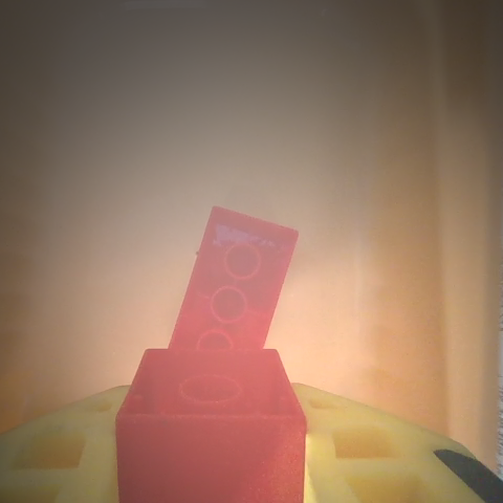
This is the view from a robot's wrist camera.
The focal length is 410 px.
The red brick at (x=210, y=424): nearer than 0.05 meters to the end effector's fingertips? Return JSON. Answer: {"estimate": true}
